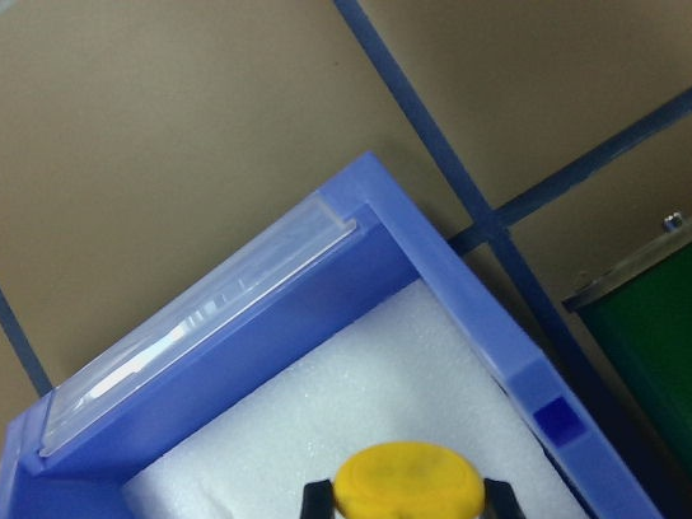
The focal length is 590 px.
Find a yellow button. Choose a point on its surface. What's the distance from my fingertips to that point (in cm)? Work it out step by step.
Where the fingertips would meet: pixel (405, 518), depth ≈ 16.0 cm
Yellow button: pixel (408, 492), depth ≈ 14.5 cm
Ahead = object depth - fingertip depth = 14.5 - 16.0 = -1.5 cm
Right of the fingertips ≈ 0.0 cm
Down from the fingertips ≈ -1.2 cm
Distance = √(ahead² + right² + down²) = √((-1.5)² + 0.0² + (-1.2)²) = 1.9 cm
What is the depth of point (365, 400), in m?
0.251
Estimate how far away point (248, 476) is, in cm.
25.8
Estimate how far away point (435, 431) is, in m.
0.247
